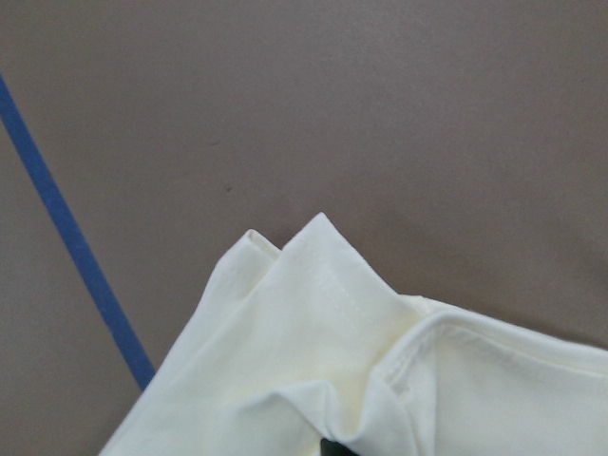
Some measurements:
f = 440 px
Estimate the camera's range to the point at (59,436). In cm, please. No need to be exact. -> 20 cm
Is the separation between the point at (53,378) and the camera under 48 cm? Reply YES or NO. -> YES
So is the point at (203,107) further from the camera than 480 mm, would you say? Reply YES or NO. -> NO
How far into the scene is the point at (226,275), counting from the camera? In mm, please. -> 184 mm
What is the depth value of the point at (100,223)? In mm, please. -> 204 mm
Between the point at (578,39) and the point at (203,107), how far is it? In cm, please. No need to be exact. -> 16 cm
